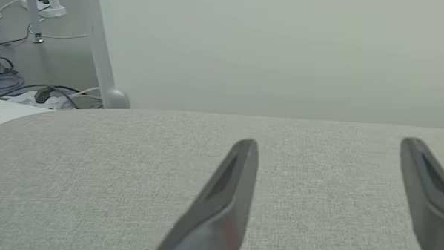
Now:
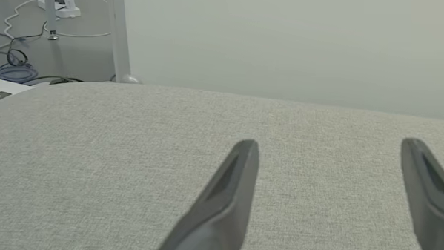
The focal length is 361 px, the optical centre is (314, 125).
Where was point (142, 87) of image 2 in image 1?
[122, 114]
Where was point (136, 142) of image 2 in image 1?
[113, 189]
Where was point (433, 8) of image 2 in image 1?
[428, 7]
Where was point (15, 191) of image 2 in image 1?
out of view
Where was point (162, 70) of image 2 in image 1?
[147, 82]
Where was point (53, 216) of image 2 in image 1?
out of view
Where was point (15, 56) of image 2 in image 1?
[1, 64]
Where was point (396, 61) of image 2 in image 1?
[390, 62]
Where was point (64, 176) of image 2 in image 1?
[37, 238]
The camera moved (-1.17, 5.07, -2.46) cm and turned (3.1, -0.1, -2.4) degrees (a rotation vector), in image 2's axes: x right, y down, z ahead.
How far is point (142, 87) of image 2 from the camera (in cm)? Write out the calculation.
Match in image 1: (122, 114)
Lens distortion: small
With the camera's turn undone = (122, 114) rotated by (-3.1, 0.1, 2.4) degrees = (123, 126)
Shift in y = 126 − 87 = 39 px
Pixels from centre = 126 − 125 = 1 px
Depth = (focal length × move down − pixels from centre × move ahead) / shift = (361 × 5.07 − 1 × (-2.46)) / 39 = (1830.27 − (-2.46)) / 39 = 1832.73 / 39 = 47.0 cm
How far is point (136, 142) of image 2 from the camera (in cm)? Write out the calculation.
Match in image 1: (113, 189)
Lens distortion: small
With the camera's turn undone = (113, 189) rotated by (-3.1, 0.1, 2.4) degrees = (109, 201)
Shift in y = 201 − 142 = 59 px
Pixels from centre = 201 − 125 = 76 px
Depth = (focal length × move down − pixels from centre × move ahead) / shift = (361 × 5.07 − 76 × (-2.46)) / 59 = (1830.27 − (-186.96)) / 59 = 2017.23 / 59 = 34.2 cm
